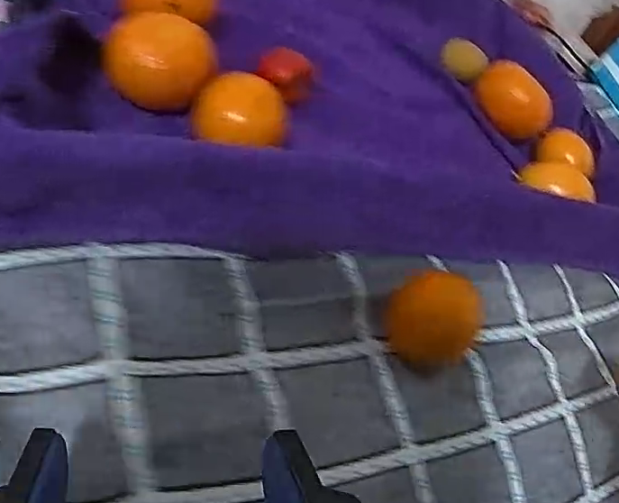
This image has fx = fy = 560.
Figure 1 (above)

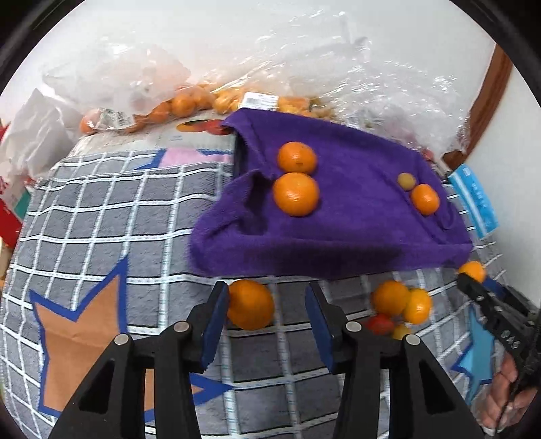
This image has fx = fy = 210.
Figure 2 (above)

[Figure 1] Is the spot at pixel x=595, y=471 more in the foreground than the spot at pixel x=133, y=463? no
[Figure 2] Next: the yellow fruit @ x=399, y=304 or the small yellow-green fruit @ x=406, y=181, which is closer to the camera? yellow fruit
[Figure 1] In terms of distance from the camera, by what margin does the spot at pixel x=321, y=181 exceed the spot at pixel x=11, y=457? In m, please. 0.059
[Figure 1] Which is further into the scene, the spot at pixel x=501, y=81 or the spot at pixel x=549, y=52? spot at pixel x=549, y=52
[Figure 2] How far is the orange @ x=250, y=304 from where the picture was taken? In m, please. 0.118
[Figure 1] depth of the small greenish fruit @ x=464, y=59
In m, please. 0.305
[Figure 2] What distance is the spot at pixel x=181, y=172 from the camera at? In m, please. 0.202
